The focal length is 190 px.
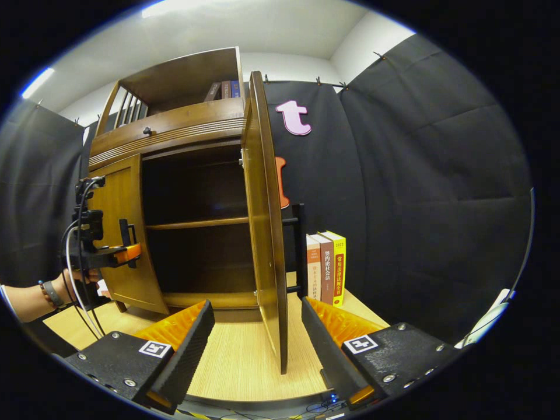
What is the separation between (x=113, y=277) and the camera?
0.414 metres

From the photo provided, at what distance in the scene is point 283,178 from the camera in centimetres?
104.1

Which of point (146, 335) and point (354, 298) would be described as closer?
point (146, 335)

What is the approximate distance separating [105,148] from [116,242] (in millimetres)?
384

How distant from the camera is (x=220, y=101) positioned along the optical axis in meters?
0.459

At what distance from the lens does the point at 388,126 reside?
2.743 ft

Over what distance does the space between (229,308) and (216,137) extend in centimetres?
58.7

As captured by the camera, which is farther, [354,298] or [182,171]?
[182,171]

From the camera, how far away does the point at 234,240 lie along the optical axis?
858mm

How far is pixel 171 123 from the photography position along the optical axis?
1.438ft

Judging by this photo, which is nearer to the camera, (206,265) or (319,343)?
(319,343)

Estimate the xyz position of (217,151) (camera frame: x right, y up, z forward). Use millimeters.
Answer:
(-189, 208, 533)

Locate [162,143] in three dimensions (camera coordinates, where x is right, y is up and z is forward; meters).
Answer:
(-0.335, 0.226, 0.434)

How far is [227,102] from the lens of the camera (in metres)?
0.461

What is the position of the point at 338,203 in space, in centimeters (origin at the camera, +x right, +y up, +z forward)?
(34.5, 4.2, 106.6)

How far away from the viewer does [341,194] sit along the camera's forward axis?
1067 millimetres

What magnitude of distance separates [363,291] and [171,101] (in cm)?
183.7

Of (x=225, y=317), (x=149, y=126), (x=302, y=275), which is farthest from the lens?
(x=225, y=317)

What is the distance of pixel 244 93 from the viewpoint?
477mm

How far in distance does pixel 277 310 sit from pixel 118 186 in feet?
1.925

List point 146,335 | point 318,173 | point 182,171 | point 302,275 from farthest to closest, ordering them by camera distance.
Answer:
point 318,173 > point 182,171 > point 302,275 > point 146,335

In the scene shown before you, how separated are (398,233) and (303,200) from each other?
59.3 centimetres

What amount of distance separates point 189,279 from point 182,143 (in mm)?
639
